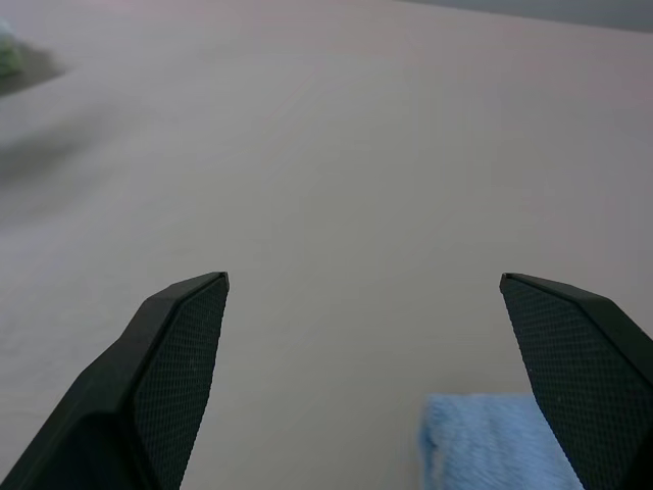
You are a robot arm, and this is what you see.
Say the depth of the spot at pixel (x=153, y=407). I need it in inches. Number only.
2.4
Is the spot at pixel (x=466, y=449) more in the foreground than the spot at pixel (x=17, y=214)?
Yes.
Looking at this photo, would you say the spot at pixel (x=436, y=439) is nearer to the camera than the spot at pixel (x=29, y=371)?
Yes.
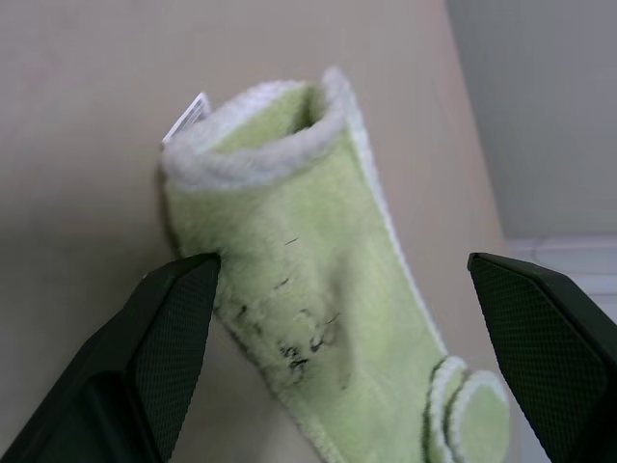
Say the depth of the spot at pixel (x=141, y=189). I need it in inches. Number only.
3.9
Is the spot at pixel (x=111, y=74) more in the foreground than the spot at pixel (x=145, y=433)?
No.
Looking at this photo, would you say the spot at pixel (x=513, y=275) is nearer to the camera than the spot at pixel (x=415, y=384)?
Yes.
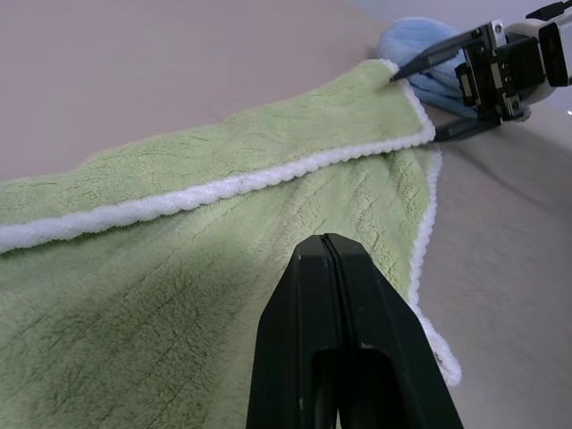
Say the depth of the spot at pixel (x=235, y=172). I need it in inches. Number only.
6.5
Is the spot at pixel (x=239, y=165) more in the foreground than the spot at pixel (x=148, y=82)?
Yes.
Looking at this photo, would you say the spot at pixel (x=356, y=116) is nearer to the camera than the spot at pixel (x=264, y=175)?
No.
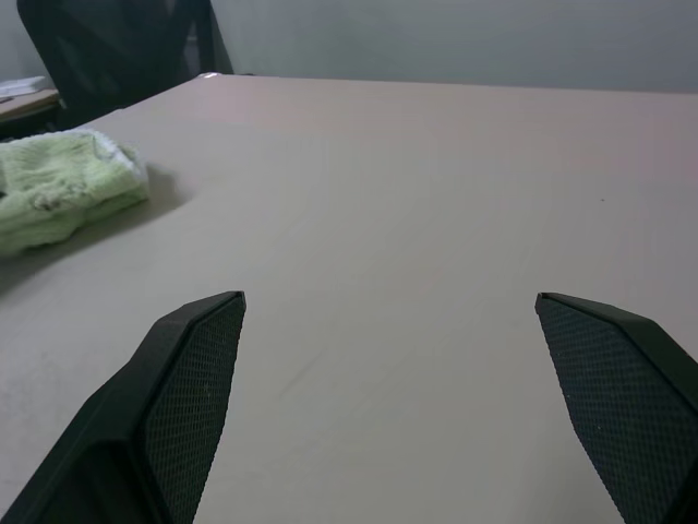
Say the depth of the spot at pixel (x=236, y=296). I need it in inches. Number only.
3.9
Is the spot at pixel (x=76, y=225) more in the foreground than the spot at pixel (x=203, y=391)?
No.
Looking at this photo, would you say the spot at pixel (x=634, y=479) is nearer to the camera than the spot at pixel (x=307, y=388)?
Yes.
